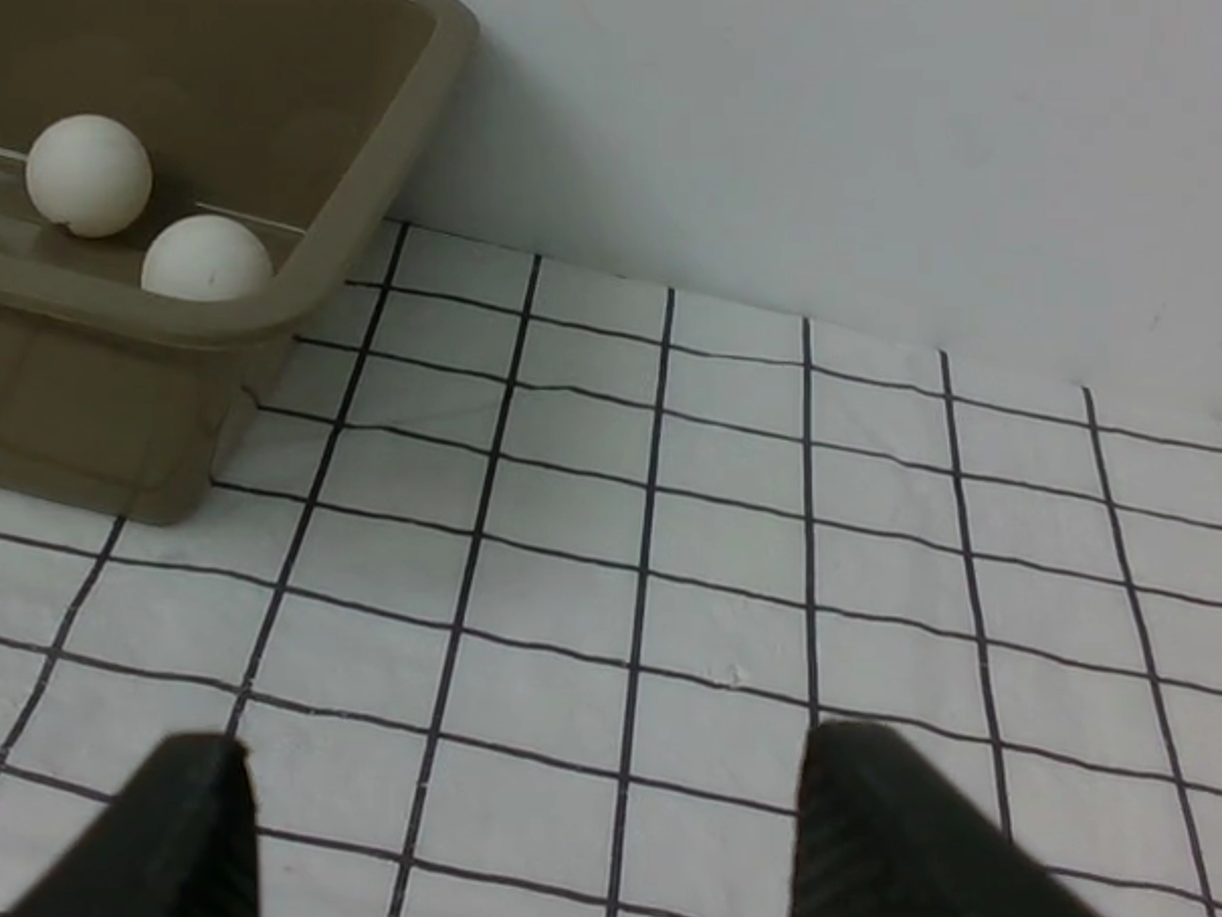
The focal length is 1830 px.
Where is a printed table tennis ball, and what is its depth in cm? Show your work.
Location: (85, 156)
Opposite edges: (44, 131), (132, 219)
Span in the image = sqrt((132 - 44)^2 + (219 - 131)^2) = 124 px
Real span: about 4.0 cm
Distance = focal length * real span / span in the image = 1830 * 4.0 / 124 = 59.0 cm
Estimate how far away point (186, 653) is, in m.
0.468
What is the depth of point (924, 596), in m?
0.532
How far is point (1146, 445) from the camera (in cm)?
61.2
